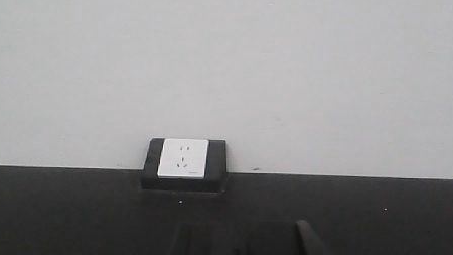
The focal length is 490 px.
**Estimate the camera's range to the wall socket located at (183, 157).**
35.3 in.

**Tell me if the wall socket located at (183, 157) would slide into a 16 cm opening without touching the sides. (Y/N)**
Y.

